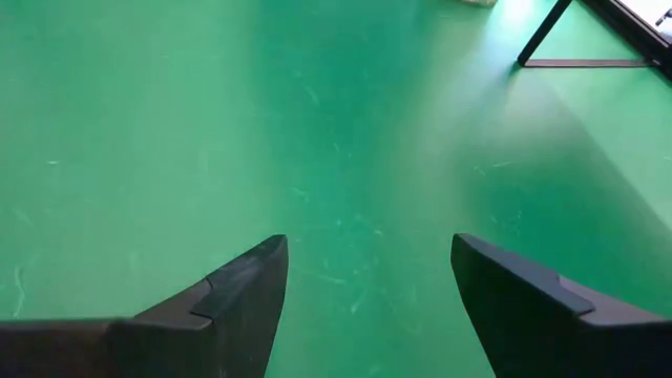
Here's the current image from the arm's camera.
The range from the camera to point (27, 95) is 19 cm.
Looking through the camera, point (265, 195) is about 19 cm away.
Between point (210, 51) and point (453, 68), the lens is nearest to point (210, 51).
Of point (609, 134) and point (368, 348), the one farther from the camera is point (609, 134).
